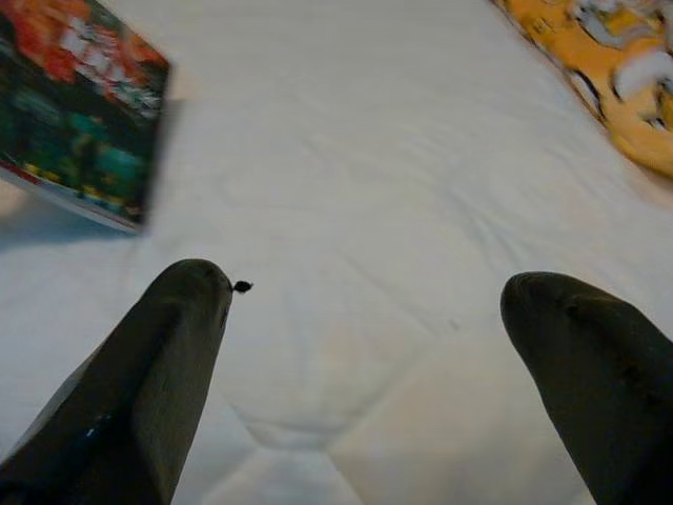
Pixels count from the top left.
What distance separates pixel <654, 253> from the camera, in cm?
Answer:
It's 29.2 centimeters away.
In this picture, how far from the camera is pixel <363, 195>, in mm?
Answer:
Somewhere near 335 millimeters.
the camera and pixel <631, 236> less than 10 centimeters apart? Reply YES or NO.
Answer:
NO.
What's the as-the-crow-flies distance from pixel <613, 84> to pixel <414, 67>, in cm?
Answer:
The distance is about 21.4 centimeters.
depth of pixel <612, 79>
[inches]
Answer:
The depth is 17.8 inches.
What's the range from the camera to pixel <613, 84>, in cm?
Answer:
Roughly 44.2 centimeters.
